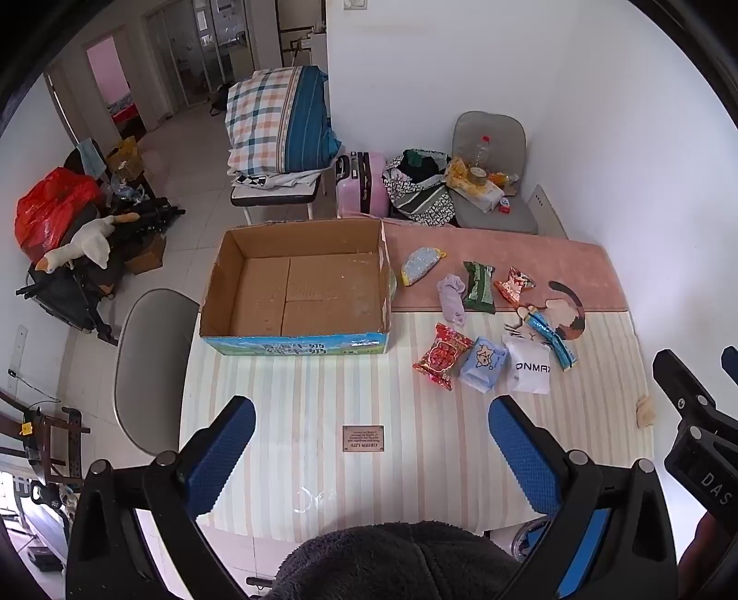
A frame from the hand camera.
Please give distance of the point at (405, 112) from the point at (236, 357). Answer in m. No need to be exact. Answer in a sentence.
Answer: distance from the point at (405, 112) to the point at (236, 357) is roughly 1.23 m
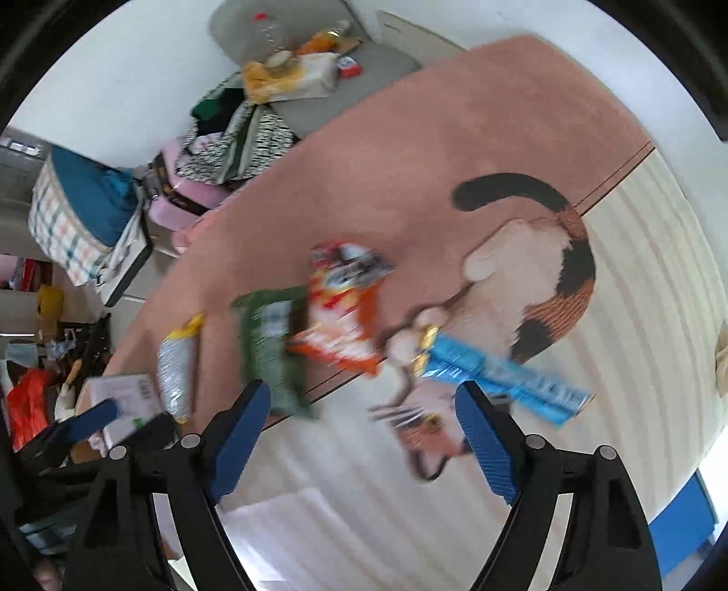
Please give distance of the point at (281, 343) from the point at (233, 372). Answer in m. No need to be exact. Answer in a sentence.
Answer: distance from the point at (281, 343) to the point at (233, 372) is roughly 0.10 m
